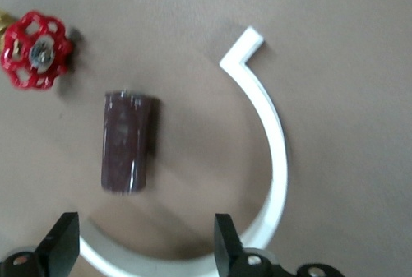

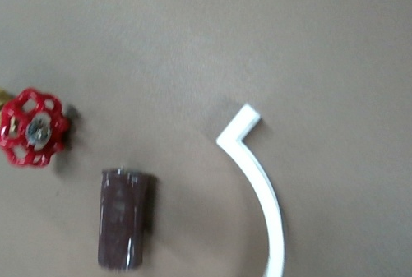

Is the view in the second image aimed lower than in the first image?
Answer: no
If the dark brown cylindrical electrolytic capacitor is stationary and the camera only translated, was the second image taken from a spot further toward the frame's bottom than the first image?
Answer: no
